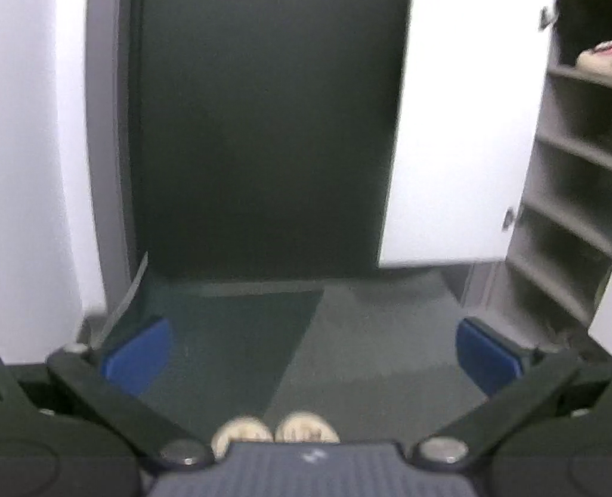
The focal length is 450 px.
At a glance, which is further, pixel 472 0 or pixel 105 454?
pixel 472 0

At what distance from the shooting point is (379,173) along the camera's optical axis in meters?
1.198

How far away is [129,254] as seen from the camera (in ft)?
3.223

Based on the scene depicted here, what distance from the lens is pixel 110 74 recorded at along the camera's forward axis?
0.780 meters

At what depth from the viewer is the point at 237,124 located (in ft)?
3.513

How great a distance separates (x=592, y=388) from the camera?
79 millimetres

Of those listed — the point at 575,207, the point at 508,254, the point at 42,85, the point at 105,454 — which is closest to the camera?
the point at 105,454

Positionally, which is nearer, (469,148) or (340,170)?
(469,148)

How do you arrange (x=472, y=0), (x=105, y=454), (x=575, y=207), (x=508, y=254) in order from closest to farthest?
(x=105, y=454) < (x=472, y=0) < (x=575, y=207) < (x=508, y=254)

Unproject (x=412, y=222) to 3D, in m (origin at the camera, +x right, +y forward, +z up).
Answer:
(0.260, 1.071, 0.062)

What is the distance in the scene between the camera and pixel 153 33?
93.4 centimetres

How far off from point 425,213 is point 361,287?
33.6cm

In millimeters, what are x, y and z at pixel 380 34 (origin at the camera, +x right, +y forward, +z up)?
(188, 1036, 544)

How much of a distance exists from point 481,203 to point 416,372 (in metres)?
0.458

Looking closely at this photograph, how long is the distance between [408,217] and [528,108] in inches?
16.65

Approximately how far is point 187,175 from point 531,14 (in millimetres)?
960

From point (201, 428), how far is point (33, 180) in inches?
21.89

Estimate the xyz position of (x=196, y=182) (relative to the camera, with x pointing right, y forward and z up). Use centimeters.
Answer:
(-28.1, 111.1, 16.8)

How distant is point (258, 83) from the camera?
1.037 meters

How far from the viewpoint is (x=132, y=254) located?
1.020 metres

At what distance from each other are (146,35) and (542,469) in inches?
43.78

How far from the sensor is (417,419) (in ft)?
2.824

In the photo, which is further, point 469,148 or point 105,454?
point 469,148
